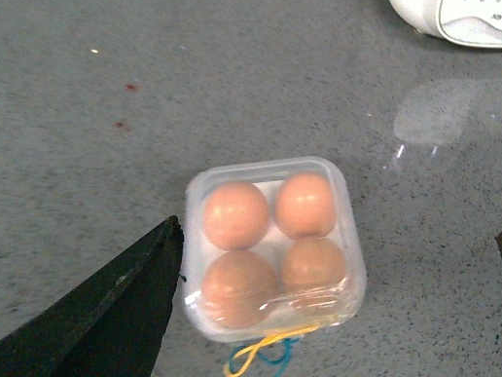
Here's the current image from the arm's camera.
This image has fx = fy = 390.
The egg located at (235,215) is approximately 3.8 centimetres in width.
